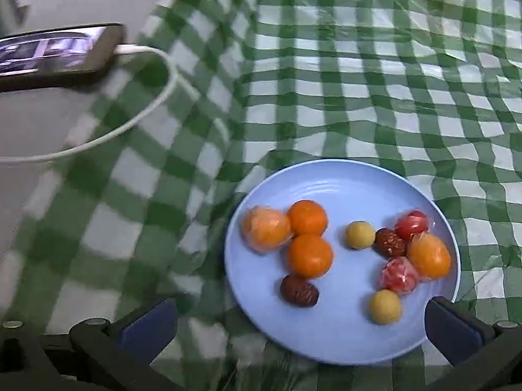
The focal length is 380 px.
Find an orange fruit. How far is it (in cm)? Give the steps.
Pixel: (310, 256)
Opposite edges: (286, 256), (333, 256)
Span in pixels = 333 − 286 = 47 px
True span ≈ 3.8 cm
Depth = focal length × true span / span in pixels = 380 × 3.8 / 47 = 30.7 cm
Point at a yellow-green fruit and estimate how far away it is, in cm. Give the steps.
Pixel: (384, 307)
Opposite edges: (368, 307), (401, 307)
Span in pixels = 401 − 368 = 33 px
True span ≈ 2.6 cm
Depth = focal length × true span / span in pixels = 380 × 2.6 / 33 = 29.9 cm
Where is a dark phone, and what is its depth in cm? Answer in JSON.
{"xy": [74, 55], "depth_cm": 23.7}
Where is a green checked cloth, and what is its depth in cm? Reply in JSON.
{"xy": [513, 39], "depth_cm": 55.2}
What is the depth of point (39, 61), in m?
0.23
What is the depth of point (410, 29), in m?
0.55
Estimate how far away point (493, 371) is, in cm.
6.9
